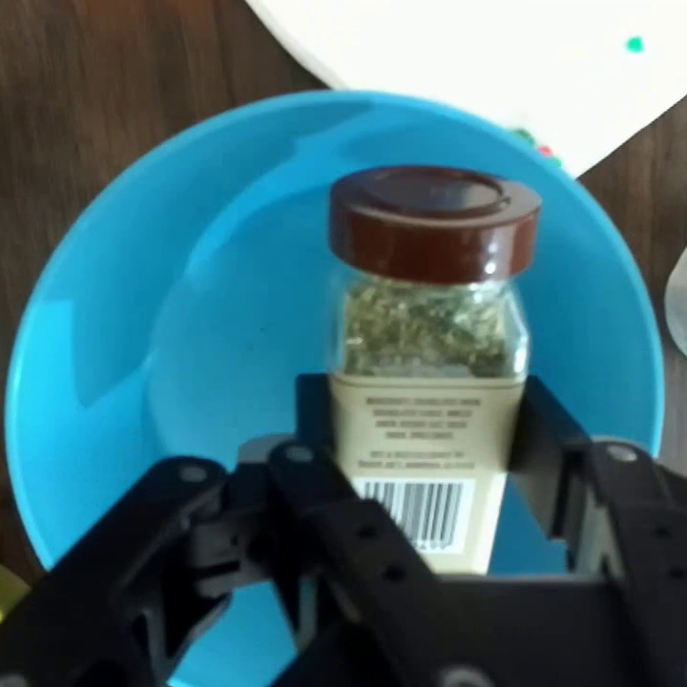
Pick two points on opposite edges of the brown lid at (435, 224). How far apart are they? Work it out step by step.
Real size ≈ 4.1 cm
Opposite edges: (330, 216), (534, 233)
Size in pixels = sqrt((534 - 330)^2 + (233 - 216)^2) = 205 px
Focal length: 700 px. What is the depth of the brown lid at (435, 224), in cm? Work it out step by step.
Distance = focal length * real size / size in pixels = 700 * 4.1 / 205 = 14.0 cm
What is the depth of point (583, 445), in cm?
13.1
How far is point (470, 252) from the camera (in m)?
0.135
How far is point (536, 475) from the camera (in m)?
0.144
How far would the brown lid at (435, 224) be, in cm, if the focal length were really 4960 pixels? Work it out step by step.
Distance = focal length * real size / size in pixels = 4960 * 4.1 / 205 = 99.2 cm
